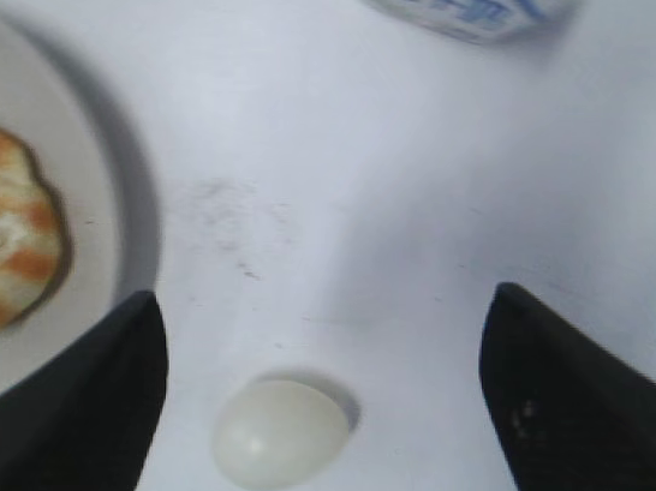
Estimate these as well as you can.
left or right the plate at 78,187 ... left
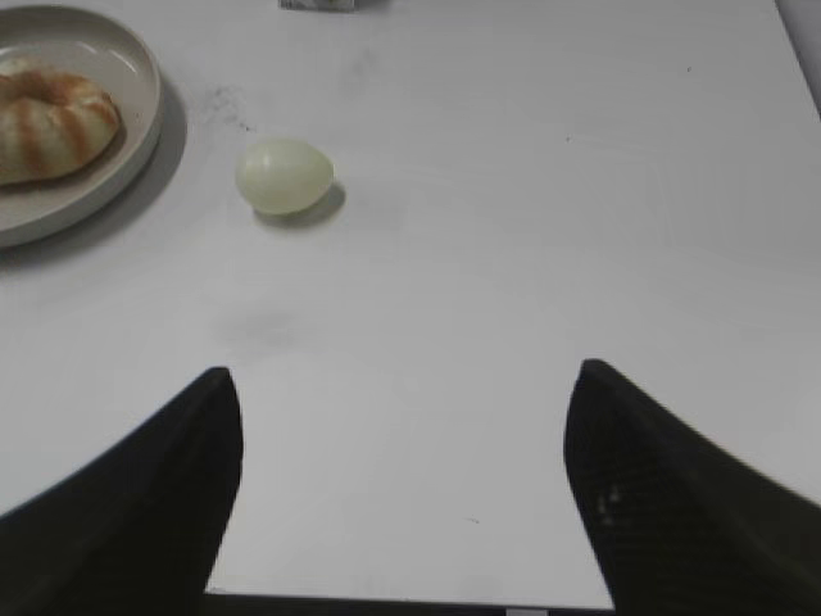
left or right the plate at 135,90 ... left
